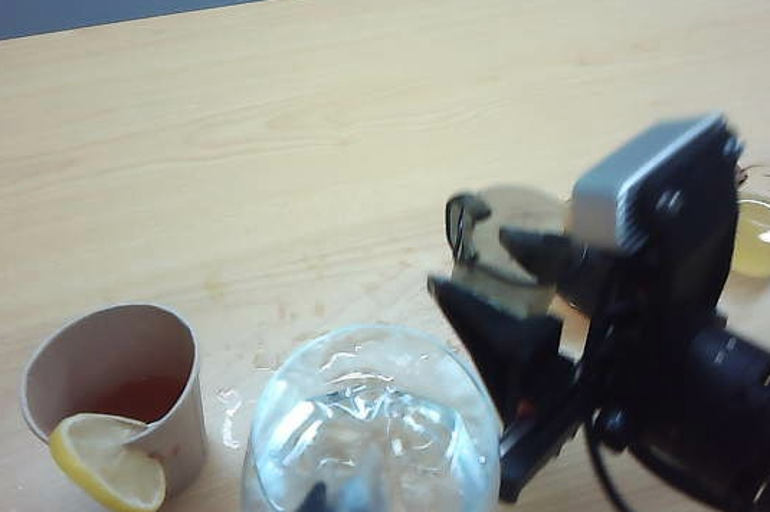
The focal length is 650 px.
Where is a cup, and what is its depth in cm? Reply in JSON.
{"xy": [123, 361], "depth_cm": 33.9}
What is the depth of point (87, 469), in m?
0.251
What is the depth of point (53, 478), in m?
0.354
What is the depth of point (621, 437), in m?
0.257
